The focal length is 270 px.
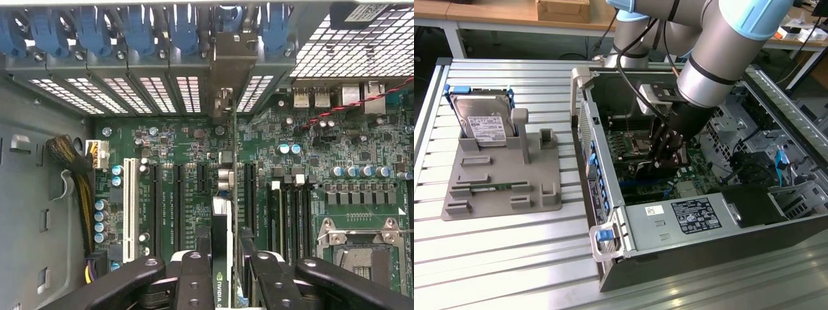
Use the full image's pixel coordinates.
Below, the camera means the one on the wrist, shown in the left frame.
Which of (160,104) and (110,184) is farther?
(110,184)

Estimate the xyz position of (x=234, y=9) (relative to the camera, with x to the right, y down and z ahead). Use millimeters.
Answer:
(12, -64, 116)

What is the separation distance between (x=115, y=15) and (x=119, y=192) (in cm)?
15.0

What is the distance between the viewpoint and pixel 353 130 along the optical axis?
0.766 feet

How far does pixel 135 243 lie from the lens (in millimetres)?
218

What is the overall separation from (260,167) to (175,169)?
0.242ft

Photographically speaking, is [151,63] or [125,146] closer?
[151,63]

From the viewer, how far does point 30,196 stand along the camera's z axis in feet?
0.52

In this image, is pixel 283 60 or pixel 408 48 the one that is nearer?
pixel 283 60

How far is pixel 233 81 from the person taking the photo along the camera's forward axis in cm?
15.0

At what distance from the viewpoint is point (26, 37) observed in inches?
4.86

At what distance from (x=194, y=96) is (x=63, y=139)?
89mm

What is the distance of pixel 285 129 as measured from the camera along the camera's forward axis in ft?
0.77

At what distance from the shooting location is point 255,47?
0.12 meters

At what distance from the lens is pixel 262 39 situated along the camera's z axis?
0.392 ft

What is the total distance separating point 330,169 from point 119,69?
0.19m

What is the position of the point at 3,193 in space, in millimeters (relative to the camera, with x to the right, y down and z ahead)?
(-107, 20, 137)
